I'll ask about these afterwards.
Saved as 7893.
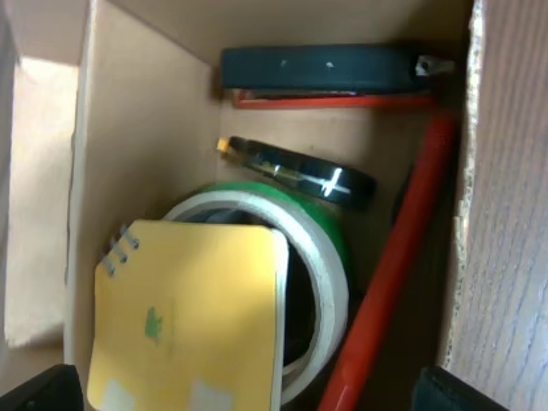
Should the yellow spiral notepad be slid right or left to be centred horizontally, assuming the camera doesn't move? Right.
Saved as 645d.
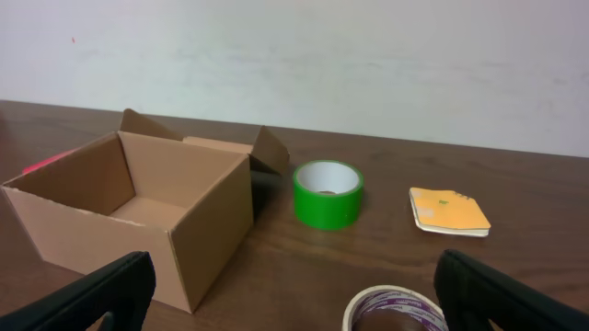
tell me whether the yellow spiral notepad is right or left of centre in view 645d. Right.
